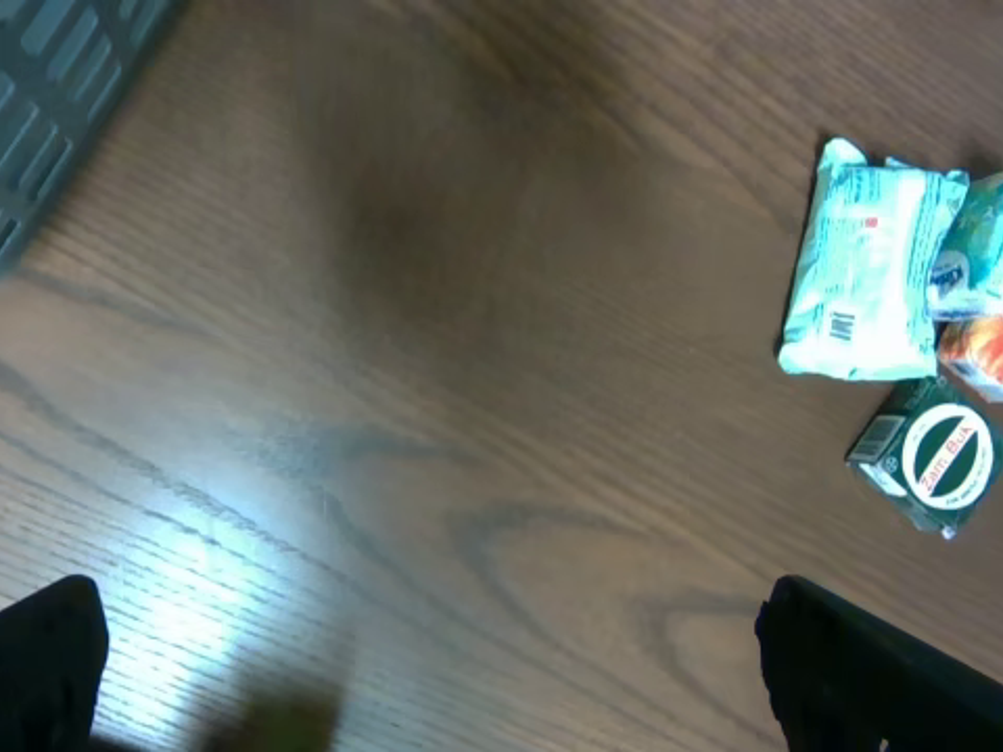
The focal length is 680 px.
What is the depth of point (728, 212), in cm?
36.1
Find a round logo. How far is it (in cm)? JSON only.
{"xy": [949, 439], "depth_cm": 35.7}
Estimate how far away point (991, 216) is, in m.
0.335
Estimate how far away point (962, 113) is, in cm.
38.2
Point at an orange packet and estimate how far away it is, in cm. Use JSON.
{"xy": [999, 351], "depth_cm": 35.4}
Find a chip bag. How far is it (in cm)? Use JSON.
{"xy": [861, 337], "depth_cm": 34.4}
